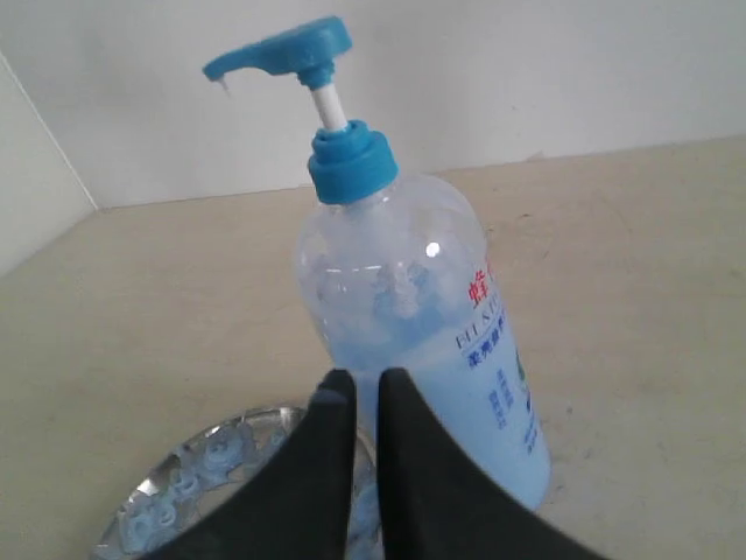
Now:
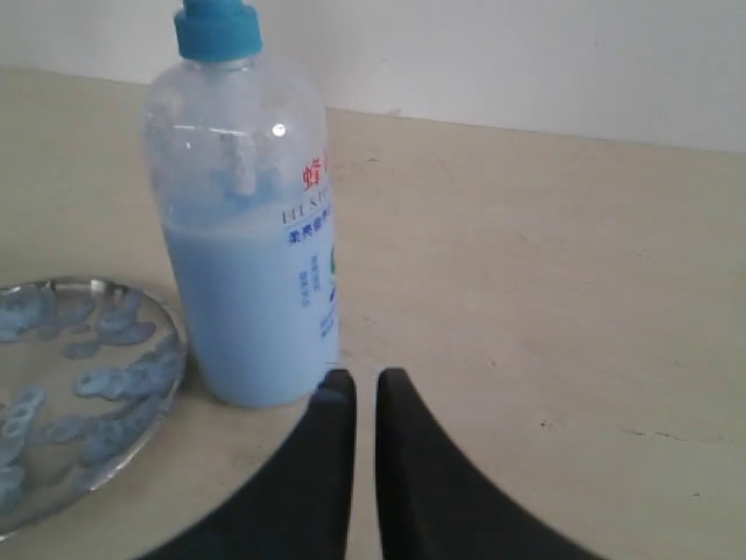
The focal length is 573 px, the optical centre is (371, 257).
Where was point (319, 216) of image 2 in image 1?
[495, 327]
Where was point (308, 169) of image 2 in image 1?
[472, 285]
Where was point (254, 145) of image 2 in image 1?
[411, 278]
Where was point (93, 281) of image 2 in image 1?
[282, 409]
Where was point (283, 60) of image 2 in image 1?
[409, 136]
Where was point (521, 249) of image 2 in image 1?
[738, 286]
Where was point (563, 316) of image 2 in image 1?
out of view
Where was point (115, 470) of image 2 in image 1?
out of view
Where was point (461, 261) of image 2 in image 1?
[664, 317]
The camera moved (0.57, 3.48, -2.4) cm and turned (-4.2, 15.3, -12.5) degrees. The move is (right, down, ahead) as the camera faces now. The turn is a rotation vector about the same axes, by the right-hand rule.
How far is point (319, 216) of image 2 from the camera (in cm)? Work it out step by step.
In image 1: (495, 327)
Lens distortion: small
Without the rotation = (495, 327) rotated by (4.2, -15.3, 12.5) degrees = (328, 292)
Disparity in y = 292 − 216 = 76 px
Pixels from centre = 292 − 257 = 35 px
Depth = (focal length × move down − pixels from centre × move ahead) / disparity = (573 × 3.48 − 35 × (-2.4)) / 76 = (1994.04 − (-84)) / 76 = 2078.04 / 76 = 27.3 cm
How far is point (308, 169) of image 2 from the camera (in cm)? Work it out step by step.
In image 1: (472, 285)
Lens distortion: small
Without the rotation = (472, 285) rotated by (4.2, -15.3, 12.5) degrees = (315, 247)
Disparity in y = 247 − 169 = 78 px
Pixels from centre = 247 − 257 = -10 px
Depth = (focal length × move down − pixels from centre × move ahead) / disparity = (573 × 3.48 − (-10) × (-2.4)) / 78 = (1994.04 − 24) / 78 = 1970.04 / 78 = 25.3 cm
